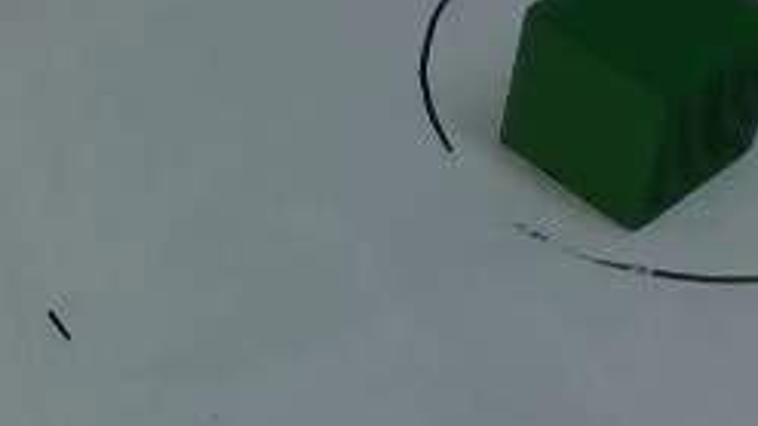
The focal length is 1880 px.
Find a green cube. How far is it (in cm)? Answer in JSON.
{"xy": [645, 78], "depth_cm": 48.2}
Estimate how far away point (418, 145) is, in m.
0.541
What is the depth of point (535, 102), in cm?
51.4
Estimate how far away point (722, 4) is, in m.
0.496
